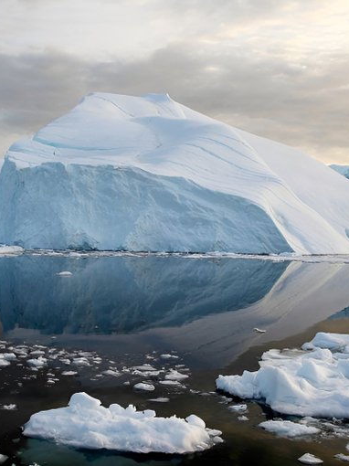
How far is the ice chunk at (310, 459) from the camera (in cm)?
383.8
